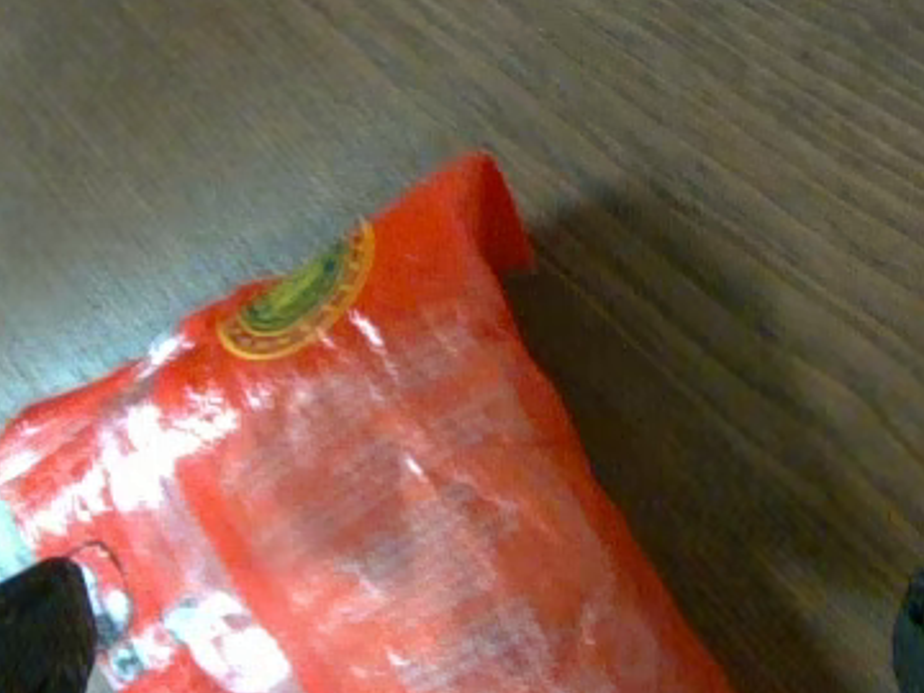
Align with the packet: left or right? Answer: left
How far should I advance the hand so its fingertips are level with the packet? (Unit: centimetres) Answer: 1.8cm
